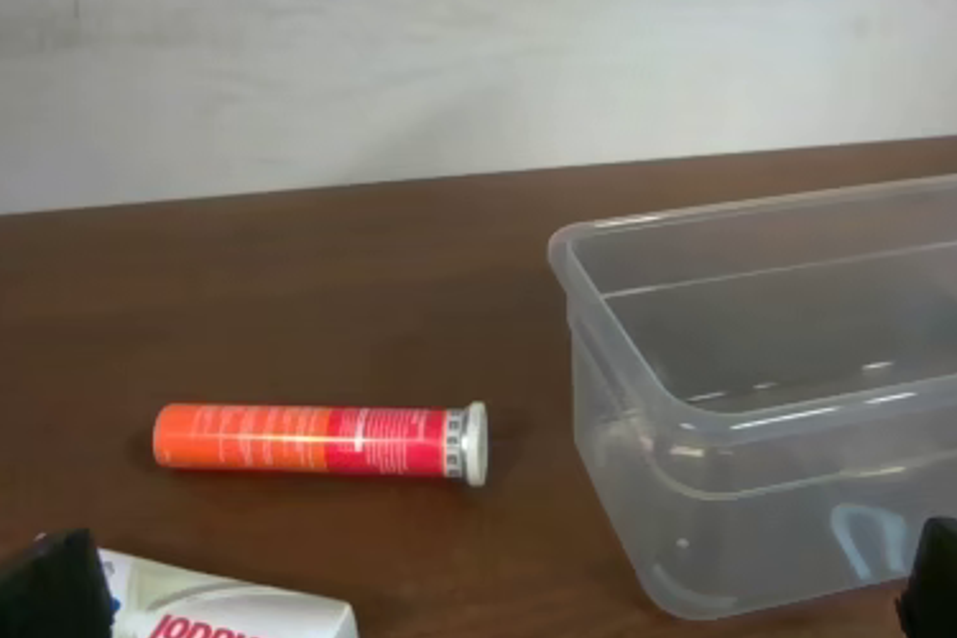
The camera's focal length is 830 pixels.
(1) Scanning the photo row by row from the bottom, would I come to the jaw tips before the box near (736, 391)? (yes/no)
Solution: Yes
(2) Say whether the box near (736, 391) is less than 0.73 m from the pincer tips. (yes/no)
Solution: Yes
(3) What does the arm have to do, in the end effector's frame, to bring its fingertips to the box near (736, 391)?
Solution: Right: 0.106 m, then down: 0.152 m, then forward: 0.261 m
